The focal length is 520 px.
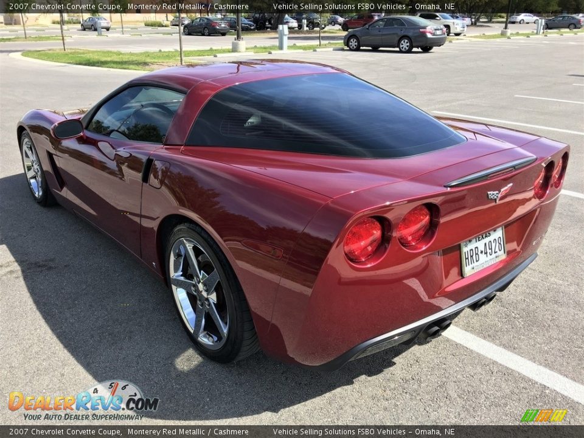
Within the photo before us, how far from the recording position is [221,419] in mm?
2387

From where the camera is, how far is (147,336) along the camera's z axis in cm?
301

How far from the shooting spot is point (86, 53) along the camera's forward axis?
73.2 feet

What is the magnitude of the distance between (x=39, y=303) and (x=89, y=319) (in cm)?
43

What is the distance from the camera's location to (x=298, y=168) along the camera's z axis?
2381 millimetres

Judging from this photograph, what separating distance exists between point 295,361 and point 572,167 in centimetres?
544

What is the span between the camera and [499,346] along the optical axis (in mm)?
2877

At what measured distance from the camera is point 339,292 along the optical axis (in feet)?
6.64

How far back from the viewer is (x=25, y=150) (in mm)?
5074

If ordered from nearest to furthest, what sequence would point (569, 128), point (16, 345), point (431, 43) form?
point (16, 345)
point (569, 128)
point (431, 43)

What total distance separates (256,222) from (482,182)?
101cm

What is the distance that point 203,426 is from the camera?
2357mm

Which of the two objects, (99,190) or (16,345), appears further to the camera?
(99,190)

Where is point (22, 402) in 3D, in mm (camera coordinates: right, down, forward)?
(-1300, 886, 2488)

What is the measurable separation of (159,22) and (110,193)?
6250 centimetres

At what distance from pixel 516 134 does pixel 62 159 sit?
3.35m

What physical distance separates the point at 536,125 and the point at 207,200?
309 inches

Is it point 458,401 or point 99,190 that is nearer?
point 458,401

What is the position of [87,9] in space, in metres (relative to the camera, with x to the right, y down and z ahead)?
(-20.63, -21.19, 52.09)

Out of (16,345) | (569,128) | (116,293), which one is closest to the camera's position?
(16,345)

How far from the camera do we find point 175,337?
300cm

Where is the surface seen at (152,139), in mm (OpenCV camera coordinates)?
(-848, -486, 3131)

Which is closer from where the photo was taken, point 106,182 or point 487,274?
point 487,274
